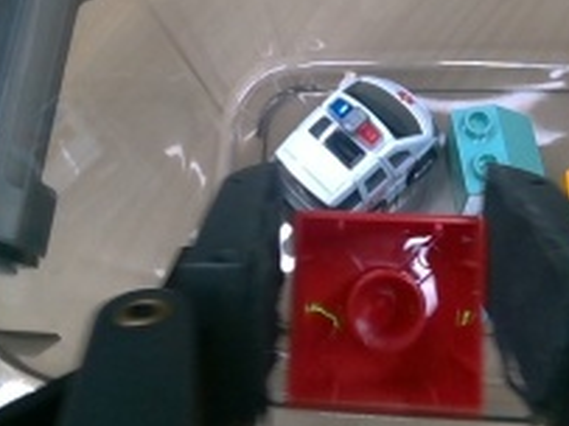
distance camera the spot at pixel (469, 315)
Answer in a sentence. Relative to the camera, the spot at pixel (469, 315) sits at a depth of 93 millimeters.
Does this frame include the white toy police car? yes
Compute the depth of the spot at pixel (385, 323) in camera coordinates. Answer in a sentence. Looking through the camera, the spot at pixel (385, 323) is about 94 millimeters away.
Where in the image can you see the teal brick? (494, 144)
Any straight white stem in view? no
